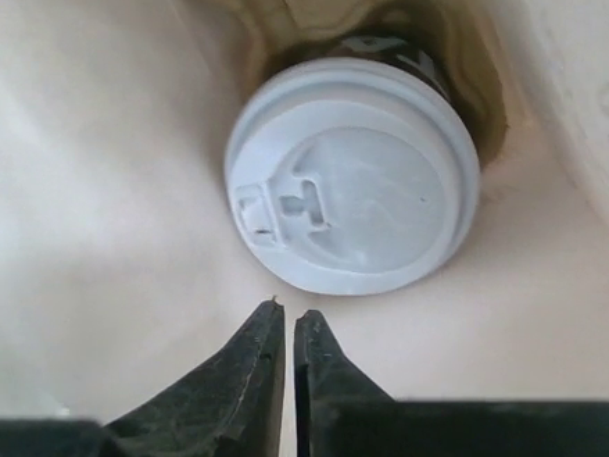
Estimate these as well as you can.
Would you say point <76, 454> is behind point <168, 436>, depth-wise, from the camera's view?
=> no
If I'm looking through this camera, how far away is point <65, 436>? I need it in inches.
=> It's about 1.4 inches away.
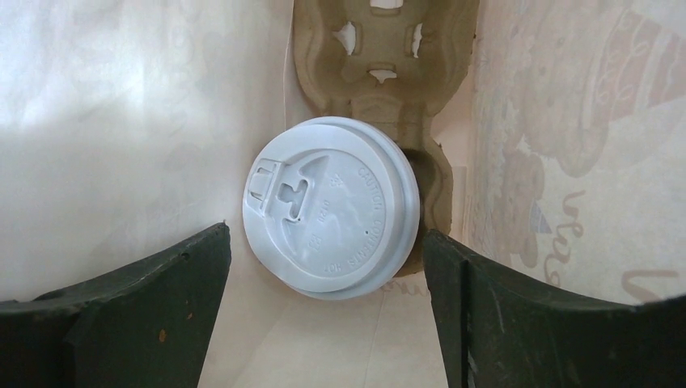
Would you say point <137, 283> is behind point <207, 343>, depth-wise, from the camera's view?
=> no
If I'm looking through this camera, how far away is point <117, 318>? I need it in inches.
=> It's about 2.9 inches away.
